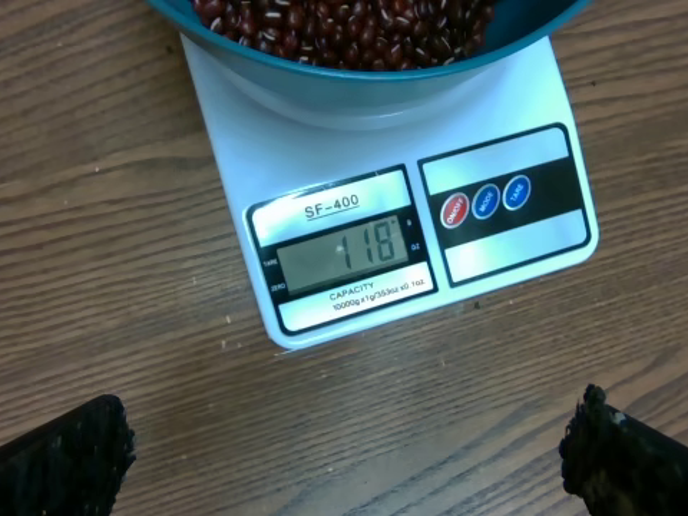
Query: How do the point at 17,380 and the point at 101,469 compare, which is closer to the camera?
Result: the point at 101,469
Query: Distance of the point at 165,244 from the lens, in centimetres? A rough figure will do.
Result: approximately 21 centimeters
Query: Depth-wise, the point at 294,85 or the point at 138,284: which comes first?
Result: the point at 294,85
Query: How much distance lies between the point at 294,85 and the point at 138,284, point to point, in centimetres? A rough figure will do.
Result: approximately 12 centimeters
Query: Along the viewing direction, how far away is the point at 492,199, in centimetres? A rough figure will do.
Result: approximately 20 centimeters
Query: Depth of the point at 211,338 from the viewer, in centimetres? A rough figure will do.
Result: approximately 21 centimeters
